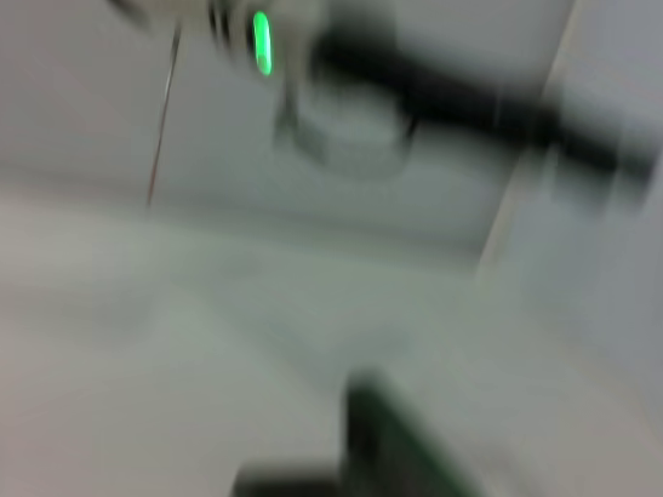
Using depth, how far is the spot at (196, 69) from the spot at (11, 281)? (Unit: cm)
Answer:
Straight-line distance, the spot at (196, 69) to the spot at (11, 281): 25.5 cm.
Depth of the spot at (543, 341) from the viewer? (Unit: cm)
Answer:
The spot at (543, 341) lies at roughly 72.3 cm from the camera.
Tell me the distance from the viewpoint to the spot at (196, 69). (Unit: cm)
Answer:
The spot at (196, 69) appears at a camera distance of 68.5 cm.
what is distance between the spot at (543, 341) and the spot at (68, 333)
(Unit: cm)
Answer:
The spot at (68, 333) lies at a distance from the spot at (543, 341) of about 44.7 cm.
